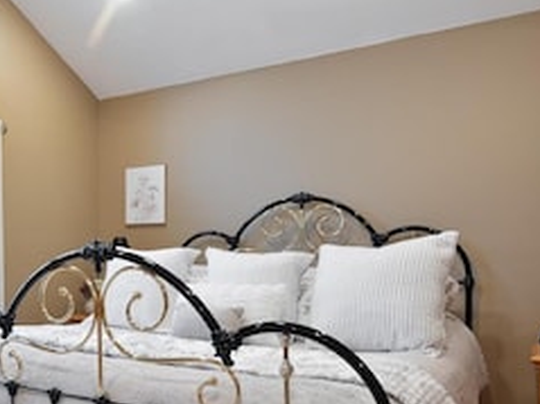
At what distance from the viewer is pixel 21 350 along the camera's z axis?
210cm

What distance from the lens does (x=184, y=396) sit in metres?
1.75

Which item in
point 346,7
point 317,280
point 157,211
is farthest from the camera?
point 157,211

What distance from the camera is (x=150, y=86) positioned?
4384 mm

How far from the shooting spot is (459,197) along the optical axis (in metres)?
3.57

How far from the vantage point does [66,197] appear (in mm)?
4207

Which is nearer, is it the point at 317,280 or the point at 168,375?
the point at 168,375

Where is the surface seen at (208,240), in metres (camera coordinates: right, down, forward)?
(-0.45, 0.28, 4.13)

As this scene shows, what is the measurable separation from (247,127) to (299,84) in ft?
1.37

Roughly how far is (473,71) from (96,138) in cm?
259

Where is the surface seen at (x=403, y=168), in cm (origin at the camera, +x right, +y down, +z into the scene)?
(69, -17, 369)

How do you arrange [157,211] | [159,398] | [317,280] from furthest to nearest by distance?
[157,211] → [317,280] → [159,398]

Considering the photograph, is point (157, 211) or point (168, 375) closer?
point (168, 375)

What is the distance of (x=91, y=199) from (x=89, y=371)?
275 centimetres

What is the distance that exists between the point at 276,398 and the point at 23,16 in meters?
3.40

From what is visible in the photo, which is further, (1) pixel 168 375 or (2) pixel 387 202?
(2) pixel 387 202

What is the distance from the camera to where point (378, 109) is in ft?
12.4

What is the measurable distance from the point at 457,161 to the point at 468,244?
458 mm

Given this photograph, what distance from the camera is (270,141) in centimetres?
403

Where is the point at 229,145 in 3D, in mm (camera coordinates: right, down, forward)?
(-316, -372, 4127)

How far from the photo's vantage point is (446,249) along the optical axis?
2853 mm

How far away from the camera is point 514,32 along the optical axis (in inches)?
140

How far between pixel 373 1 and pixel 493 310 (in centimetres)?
178
